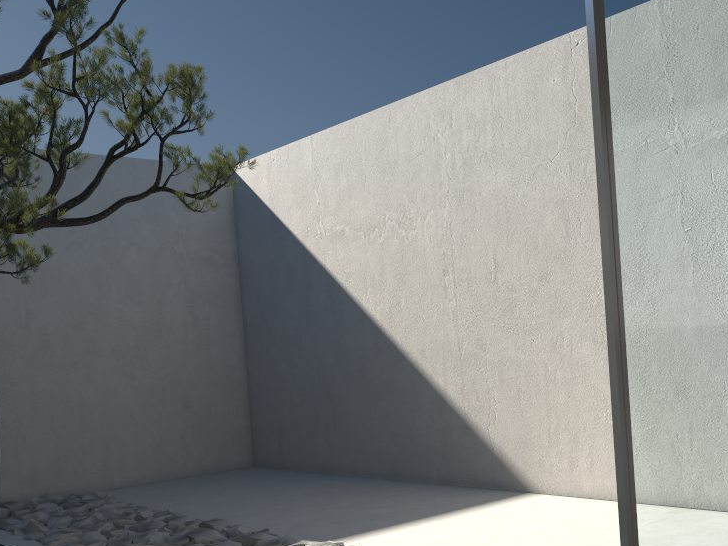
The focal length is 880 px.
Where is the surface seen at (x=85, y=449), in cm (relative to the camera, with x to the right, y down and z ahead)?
(-225, 142, 713)

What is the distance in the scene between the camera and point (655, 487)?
6.76 feet

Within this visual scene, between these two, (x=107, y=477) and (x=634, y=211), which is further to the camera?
(x=107, y=477)

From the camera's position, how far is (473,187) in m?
5.92

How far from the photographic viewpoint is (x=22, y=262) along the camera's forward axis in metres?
3.37

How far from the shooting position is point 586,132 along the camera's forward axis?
5219mm

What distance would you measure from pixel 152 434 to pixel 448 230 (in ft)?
10.6

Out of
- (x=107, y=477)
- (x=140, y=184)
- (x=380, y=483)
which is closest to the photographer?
(x=380, y=483)

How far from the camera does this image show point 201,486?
6969 millimetres

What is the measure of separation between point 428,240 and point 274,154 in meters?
2.08

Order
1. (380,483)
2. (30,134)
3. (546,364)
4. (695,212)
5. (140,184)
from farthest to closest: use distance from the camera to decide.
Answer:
(140,184) > (380,483) > (546,364) > (30,134) > (695,212)

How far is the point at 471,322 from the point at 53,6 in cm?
322

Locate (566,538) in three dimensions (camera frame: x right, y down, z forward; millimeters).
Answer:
(980, 1280, 4138)

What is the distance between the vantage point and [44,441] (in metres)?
6.94

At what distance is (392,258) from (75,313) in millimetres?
2656

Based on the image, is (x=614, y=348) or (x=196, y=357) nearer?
(x=614, y=348)

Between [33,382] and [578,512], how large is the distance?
4.38 metres

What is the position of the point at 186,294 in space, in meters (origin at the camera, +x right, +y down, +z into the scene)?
(-1.56, 0.19, 7.87)

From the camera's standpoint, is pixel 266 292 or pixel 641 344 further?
pixel 266 292

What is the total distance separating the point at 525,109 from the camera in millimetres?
5585

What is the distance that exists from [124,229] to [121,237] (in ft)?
0.25

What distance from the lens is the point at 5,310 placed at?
22.6 feet

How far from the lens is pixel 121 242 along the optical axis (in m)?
7.56
